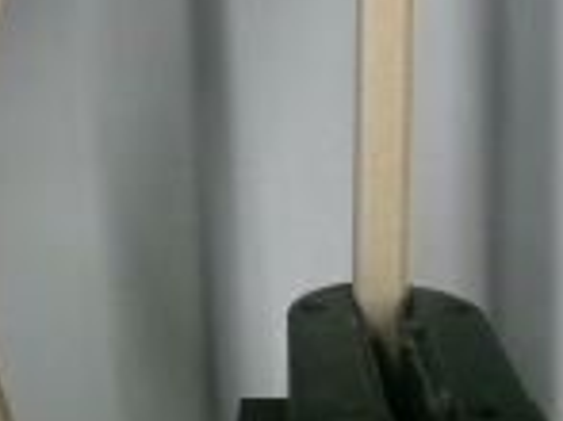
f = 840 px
Input: Quick one: depth of the spot at pixel [147, 373]? Answer in a sentence.
Output: The camera is 15.9 centimeters from the spot at pixel [147, 373].
Input: Work out how far the spot at pixel [557, 308] is from the camera's viewpoint. Tell me briefly.
Output: Close to 15.4 centimeters.
Input: Report the depth value at the spot at pixel [495, 254]. Tell me briefly.
Output: About 15.6 centimeters.
Input: Distance of the spot at pixel [430, 315] from the lens? Answer in a sentence.
Output: It's roughly 9.0 centimeters from the lens.
Input: Is distance camera to the spot at pixel [9, 51] smaller than 9 centimeters?
Output: No.
Input: What's the depth to the spot at pixel [243, 208]? Answer in a sentence.
Output: Its depth is about 15.9 centimeters.
